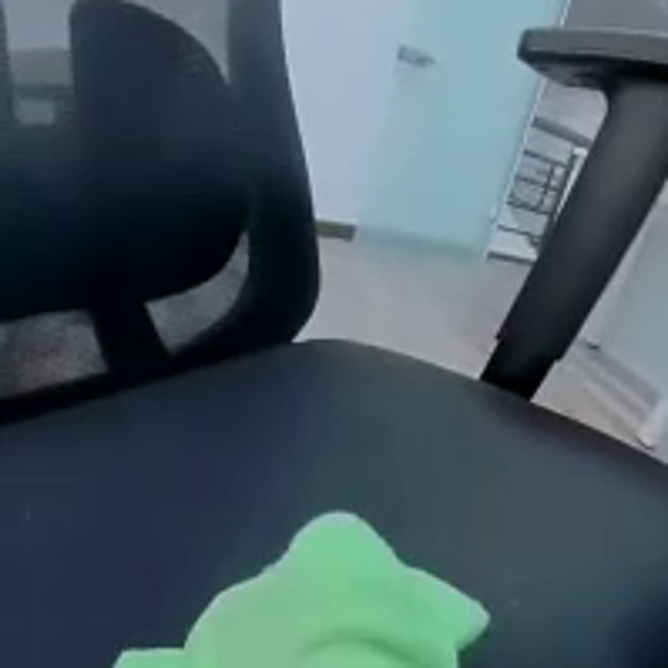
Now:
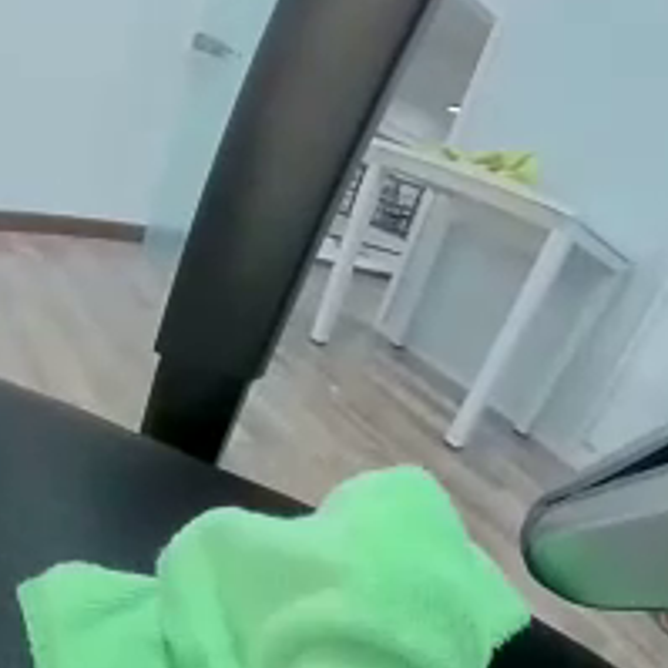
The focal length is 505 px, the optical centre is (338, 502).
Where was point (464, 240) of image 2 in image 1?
[665, 241]
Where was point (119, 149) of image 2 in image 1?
[332, 153]
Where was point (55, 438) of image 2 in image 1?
[445, 383]
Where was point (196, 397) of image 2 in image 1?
[520, 369]
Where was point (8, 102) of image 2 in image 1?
hidden
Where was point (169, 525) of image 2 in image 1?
[527, 429]
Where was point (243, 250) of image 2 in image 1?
[562, 288]
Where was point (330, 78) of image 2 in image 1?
[618, 202]
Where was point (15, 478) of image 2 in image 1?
[436, 400]
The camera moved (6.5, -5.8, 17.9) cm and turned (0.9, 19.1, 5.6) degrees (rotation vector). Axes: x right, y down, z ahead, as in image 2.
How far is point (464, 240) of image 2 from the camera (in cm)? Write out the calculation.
Match in image 1: (665, 241)
Lens distortion: too large to triangulate
Depth by eye ≈ 195.2 cm
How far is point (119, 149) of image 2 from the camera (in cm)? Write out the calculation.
Match in image 1: (332, 153)
Lens distortion: too large to triangulate
Depth by eye ≈ 191.4 cm
